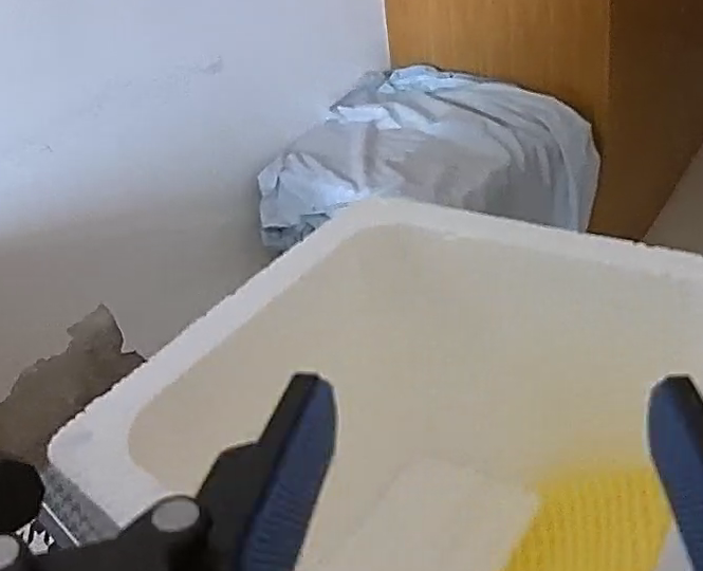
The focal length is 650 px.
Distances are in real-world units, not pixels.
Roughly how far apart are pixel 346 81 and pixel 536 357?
1.341 meters

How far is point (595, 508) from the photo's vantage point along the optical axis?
0.248 meters

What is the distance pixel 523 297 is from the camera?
23.8 centimetres

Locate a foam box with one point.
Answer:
[701,334]

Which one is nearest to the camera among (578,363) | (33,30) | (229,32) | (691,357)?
(691,357)

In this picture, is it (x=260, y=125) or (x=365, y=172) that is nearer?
(x=365, y=172)

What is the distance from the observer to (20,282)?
1026mm

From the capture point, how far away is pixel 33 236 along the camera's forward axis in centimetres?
102.2

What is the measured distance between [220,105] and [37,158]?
15.77 inches

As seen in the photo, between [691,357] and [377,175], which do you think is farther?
[377,175]

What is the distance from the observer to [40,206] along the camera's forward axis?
1.018 metres

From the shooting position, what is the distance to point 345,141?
1.348m

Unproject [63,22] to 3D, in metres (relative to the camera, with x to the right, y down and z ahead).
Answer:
(-0.498, -0.409, 0.939)

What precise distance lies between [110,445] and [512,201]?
1.088 meters

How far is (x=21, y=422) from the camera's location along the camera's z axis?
1.060 metres

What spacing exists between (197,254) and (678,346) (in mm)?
1189

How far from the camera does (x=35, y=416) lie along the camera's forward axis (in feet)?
3.534

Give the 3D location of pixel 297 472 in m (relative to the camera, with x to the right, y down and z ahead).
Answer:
(-0.009, 0.029, 0.100)
